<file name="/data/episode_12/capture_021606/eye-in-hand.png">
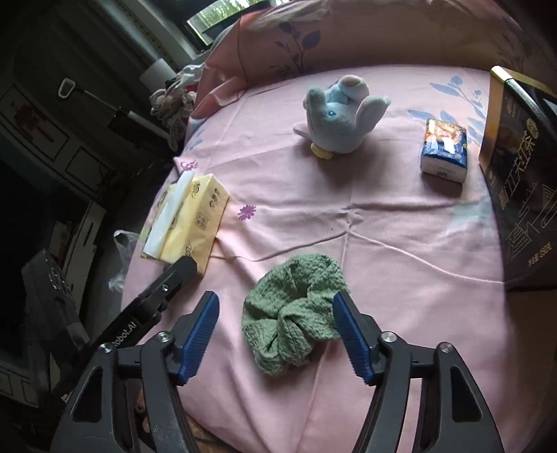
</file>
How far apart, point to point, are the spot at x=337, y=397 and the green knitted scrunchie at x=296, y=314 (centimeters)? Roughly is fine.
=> That's roughly 8 centimetres.
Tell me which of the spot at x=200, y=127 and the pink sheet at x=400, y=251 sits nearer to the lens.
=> The pink sheet at x=400, y=251 sits closer.
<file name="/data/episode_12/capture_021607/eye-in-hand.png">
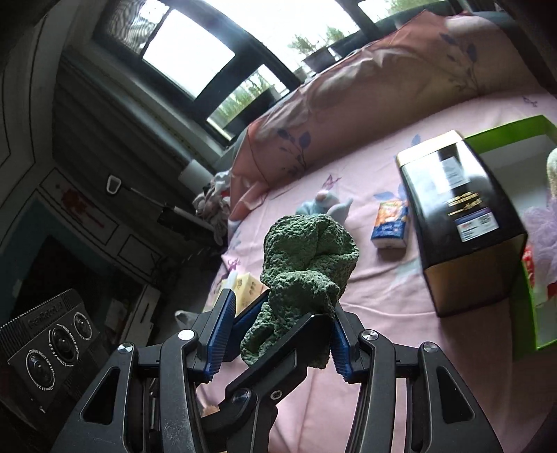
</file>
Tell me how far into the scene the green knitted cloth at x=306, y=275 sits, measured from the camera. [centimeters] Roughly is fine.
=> I'd estimate 11 centimetres.
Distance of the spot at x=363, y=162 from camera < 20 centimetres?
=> no
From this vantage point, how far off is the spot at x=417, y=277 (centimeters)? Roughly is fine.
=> Roughly 22 centimetres.
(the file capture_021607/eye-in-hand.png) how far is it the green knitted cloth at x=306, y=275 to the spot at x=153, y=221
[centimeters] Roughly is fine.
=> That's roughly 225 centimetres.
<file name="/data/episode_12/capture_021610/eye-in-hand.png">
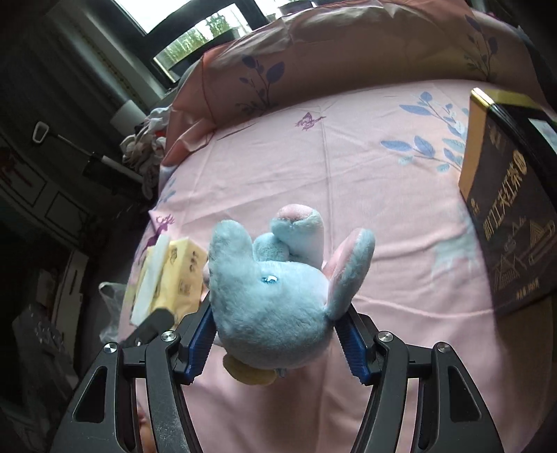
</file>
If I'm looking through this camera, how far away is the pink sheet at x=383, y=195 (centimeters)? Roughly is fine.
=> Looks like 21 centimetres.
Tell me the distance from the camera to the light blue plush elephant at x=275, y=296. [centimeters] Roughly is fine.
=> Its depth is about 9 centimetres.
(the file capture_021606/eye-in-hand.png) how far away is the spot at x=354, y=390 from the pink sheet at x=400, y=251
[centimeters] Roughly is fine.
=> It's about 12 centimetres.
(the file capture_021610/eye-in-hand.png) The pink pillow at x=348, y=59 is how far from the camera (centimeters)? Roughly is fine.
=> I'd say 32 centimetres.
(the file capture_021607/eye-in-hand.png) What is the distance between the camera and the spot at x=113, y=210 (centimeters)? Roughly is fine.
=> 187 centimetres, roughly.
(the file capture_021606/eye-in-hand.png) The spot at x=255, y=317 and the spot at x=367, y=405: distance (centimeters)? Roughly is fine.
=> approx 12 centimetres
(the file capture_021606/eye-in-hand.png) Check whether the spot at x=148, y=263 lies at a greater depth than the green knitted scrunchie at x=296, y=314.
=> yes
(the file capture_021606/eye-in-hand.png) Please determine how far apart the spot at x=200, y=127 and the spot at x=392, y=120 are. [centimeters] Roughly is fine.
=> Just about 44 centimetres.
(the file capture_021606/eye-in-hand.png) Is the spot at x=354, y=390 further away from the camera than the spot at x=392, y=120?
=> no
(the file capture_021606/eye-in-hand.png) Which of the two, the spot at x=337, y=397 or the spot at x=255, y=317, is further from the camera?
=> The spot at x=255, y=317 lies farther out.
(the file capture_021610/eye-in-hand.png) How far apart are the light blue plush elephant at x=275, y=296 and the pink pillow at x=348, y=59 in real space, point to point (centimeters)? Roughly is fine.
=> Around 49 centimetres.
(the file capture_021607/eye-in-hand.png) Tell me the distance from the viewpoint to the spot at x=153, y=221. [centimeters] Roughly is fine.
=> 195 centimetres from the camera.
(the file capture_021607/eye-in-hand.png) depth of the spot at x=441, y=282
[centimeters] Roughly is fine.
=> Estimated at 13 centimetres.
